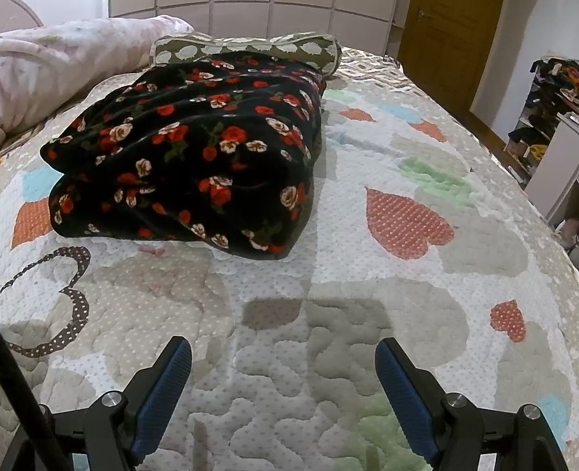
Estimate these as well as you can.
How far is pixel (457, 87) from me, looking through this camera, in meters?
That's 2.396 m.
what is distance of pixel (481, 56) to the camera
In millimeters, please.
Approximately 2084 mm.
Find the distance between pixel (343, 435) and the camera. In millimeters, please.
126 mm or so.
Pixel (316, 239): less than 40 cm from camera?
Yes.
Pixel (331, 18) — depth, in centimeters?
165.9 cm or so.
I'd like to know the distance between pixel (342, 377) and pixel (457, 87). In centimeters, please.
It's about 330.8 cm.
